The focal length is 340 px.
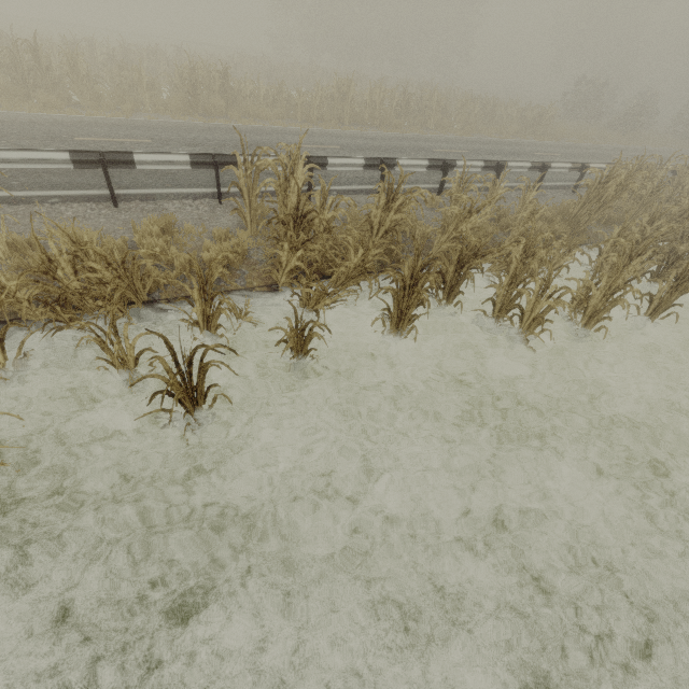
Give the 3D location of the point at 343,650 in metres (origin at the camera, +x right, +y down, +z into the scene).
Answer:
(0.00, 2.55, 2.87)

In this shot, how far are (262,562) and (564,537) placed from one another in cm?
326

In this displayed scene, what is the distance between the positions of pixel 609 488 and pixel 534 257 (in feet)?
12.1

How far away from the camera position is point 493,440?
4.68m

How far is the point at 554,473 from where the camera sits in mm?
4414

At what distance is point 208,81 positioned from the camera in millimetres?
14734

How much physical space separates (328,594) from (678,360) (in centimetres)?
775

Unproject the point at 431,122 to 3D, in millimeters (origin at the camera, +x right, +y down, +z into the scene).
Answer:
(4874, -12503, 19375)

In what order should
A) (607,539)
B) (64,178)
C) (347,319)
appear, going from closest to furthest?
(607,539) < (347,319) < (64,178)

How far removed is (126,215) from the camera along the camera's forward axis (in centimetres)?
662

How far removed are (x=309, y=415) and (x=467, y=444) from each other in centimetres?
214

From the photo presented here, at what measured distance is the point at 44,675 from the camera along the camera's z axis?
256 centimetres

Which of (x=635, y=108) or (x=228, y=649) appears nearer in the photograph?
(x=228, y=649)

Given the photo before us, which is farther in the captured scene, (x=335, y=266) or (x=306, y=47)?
(x=306, y=47)

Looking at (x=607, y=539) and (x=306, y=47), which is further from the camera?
(x=306, y=47)

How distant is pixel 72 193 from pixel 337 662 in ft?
28.2

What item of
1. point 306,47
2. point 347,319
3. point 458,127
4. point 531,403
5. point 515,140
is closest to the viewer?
point 531,403

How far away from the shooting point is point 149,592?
300 cm

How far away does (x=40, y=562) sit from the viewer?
3.06 metres

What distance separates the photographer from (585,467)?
454 cm

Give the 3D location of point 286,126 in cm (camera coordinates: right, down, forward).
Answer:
(-245, -928, 1467)

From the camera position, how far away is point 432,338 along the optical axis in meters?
6.22
